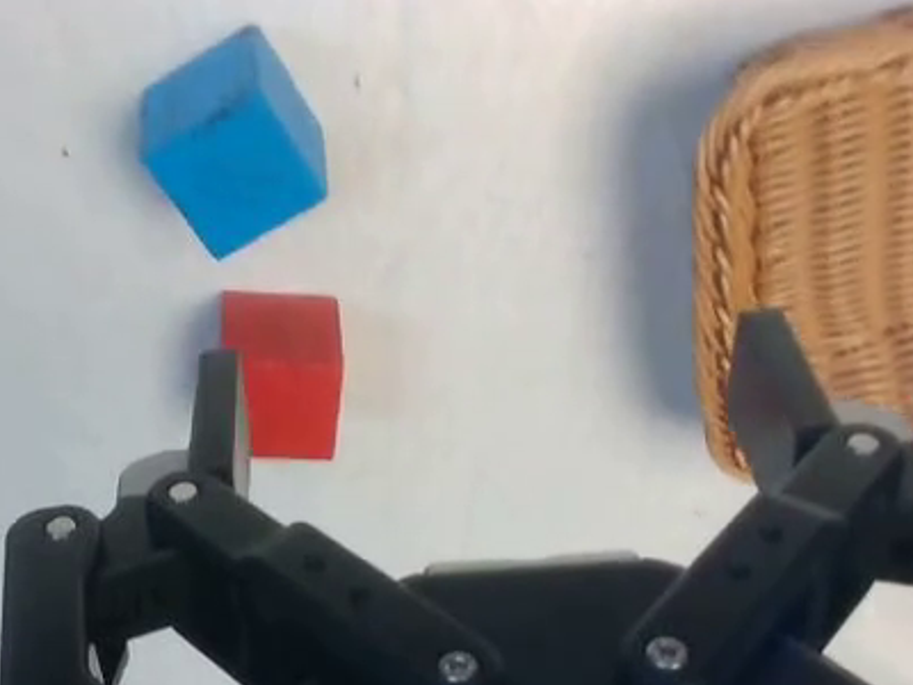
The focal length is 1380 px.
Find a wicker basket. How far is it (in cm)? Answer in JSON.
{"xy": [861, 151], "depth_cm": 52.3}
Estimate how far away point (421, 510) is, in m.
0.662
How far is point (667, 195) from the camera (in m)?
0.551
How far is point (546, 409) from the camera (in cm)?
62.2
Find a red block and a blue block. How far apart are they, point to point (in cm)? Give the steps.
Red block: pixel (281, 334), depth ≈ 55.7 cm
Blue block: pixel (231, 144), depth ≈ 47.7 cm
Offset in the image plane ≈ 5.5 cm
Depth offset = 55.7 − 47.7 = 8.0 cm
Total distance = √(offset in the image plane² + depth offset²) = √(5.5² + 8.0²) = 9.7 cm
